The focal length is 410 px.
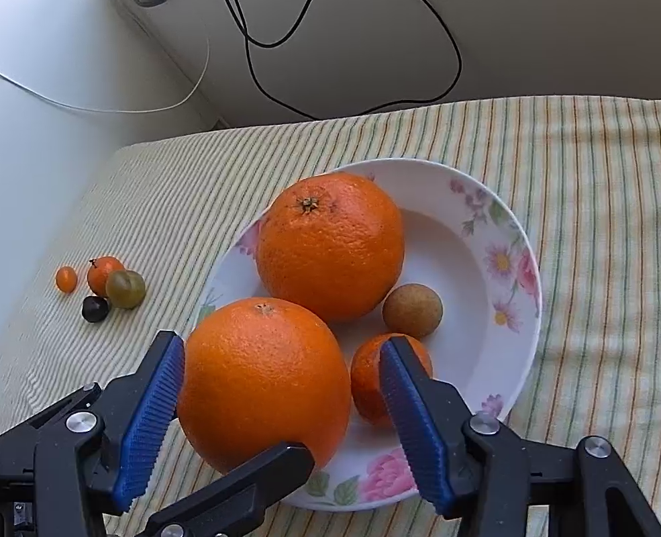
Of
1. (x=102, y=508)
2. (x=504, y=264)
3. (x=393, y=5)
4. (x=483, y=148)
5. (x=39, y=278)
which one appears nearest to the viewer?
(x=102, y=508)

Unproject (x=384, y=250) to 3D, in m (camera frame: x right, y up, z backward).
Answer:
(0.023, 0.008, -0.179)

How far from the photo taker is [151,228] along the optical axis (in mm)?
357

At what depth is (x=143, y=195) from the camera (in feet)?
1.29

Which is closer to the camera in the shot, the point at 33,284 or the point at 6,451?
the point at 6,451

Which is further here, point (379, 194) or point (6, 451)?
point (379, 194)

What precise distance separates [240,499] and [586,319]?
0.16 meters

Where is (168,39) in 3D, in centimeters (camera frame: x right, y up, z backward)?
(-23.8, 34.6, -52.2)

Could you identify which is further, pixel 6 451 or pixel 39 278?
pixel 39 278

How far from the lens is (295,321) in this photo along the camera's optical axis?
134 millimetres

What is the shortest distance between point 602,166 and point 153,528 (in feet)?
0.84

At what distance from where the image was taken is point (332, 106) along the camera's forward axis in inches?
21.76

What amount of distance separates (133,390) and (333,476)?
0.335 feet

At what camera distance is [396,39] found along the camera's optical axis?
420 millimetres

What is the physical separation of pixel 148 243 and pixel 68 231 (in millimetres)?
194

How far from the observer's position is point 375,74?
47.9 centimetres

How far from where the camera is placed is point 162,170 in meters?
0.41

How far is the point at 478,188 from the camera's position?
0.611 feet

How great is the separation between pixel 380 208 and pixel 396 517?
137mm

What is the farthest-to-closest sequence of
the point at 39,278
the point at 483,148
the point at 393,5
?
1. the point at 39,278
2. the point at 393,5
3. the point at 483,148

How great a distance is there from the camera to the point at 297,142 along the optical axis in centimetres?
31.9

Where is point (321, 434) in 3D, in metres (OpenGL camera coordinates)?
(-0.002, -0.054, -0.127)

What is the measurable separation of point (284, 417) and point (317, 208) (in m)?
0.10
